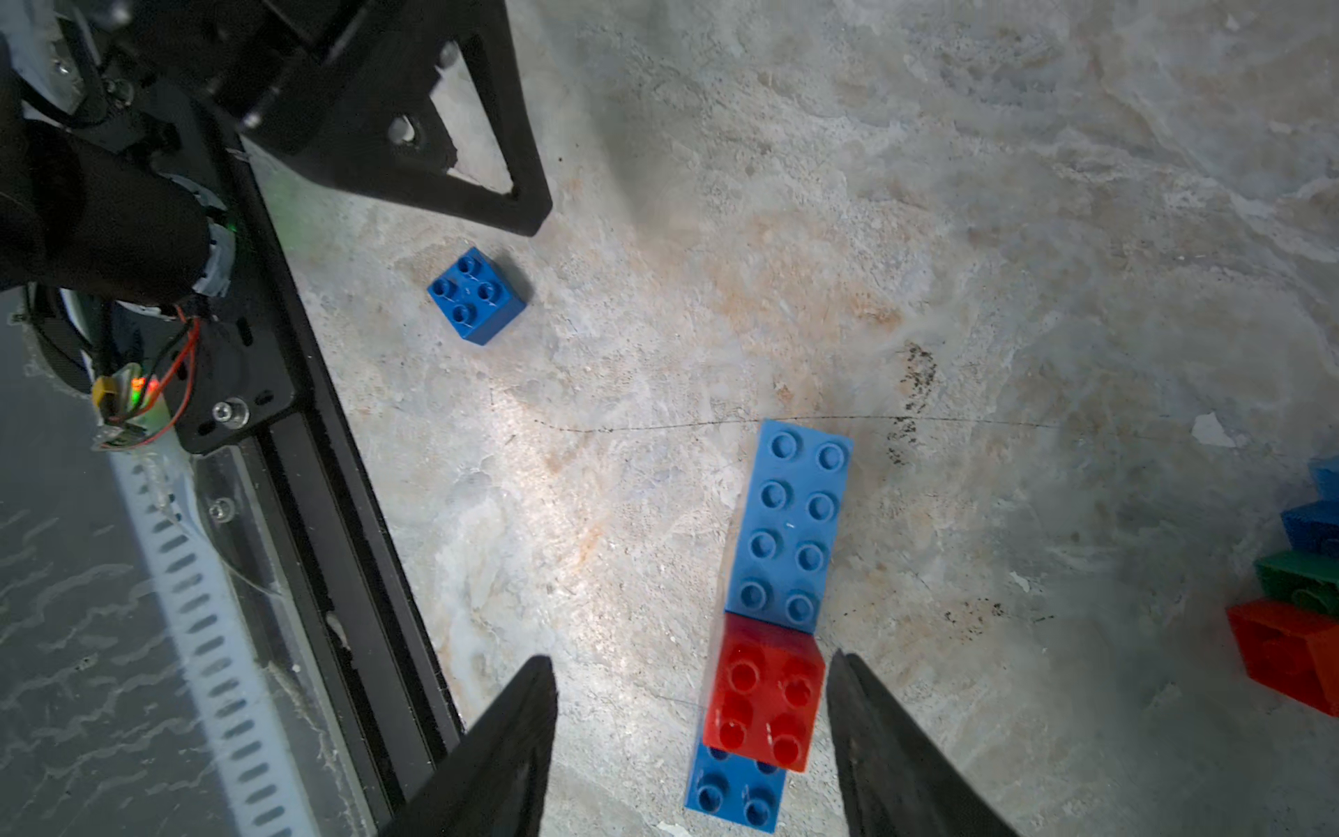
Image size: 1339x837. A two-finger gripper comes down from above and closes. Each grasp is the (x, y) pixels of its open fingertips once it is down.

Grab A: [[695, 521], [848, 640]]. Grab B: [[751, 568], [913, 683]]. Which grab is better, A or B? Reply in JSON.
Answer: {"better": "A", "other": "slips"}

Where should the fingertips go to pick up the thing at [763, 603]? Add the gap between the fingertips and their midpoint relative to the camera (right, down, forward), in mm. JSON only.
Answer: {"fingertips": [[701, 547], [851, 587]], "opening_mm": 54, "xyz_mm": [35, 51, 169]}

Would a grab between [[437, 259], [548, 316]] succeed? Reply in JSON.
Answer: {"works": true}

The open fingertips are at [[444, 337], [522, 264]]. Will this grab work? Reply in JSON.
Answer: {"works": true}

